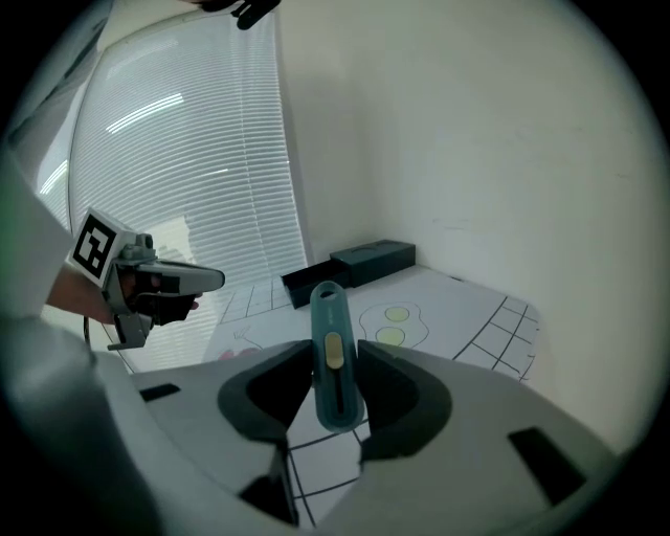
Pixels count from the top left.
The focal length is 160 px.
box in view = yes
pixel of the teal utility knife = [327, 313]
the point at [249, 172] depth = 47.2 cm
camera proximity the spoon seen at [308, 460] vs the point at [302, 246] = not in view
